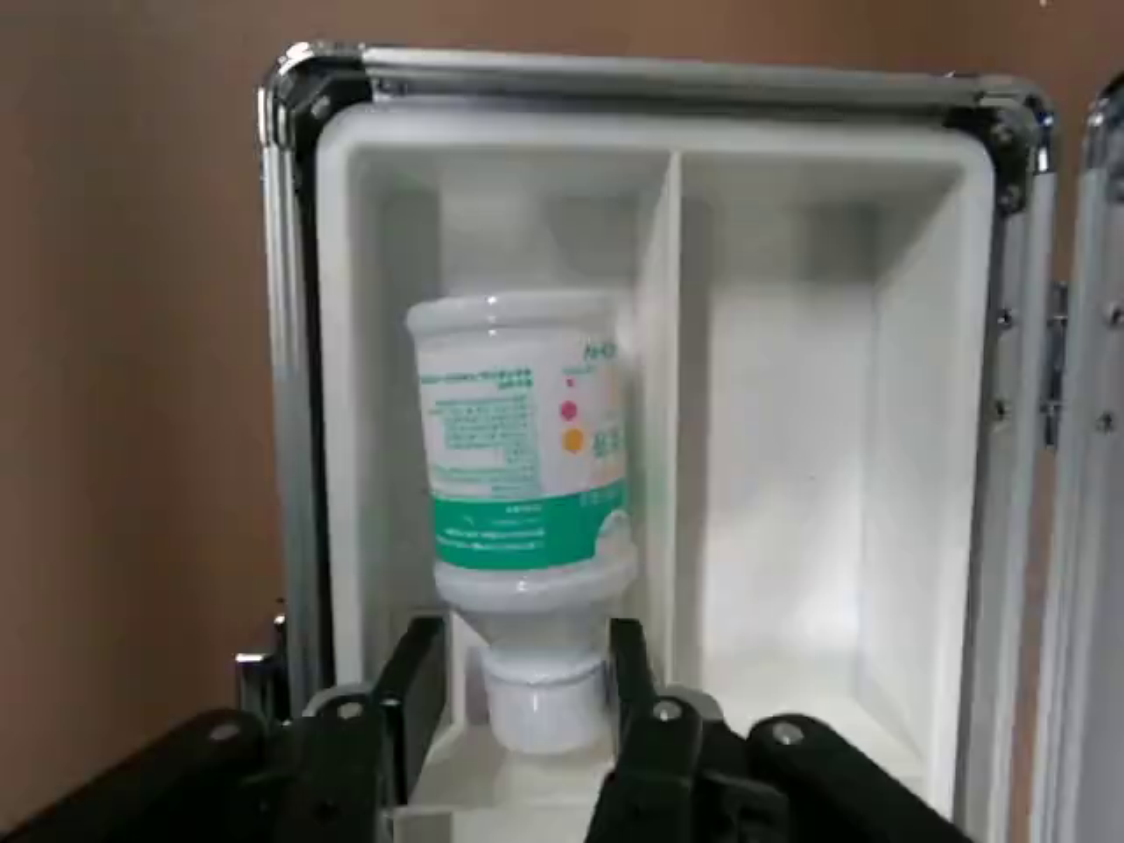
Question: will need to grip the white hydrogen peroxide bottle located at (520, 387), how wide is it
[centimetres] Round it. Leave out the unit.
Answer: 4

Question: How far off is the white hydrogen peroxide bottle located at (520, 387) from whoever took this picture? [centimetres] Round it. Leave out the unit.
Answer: 13

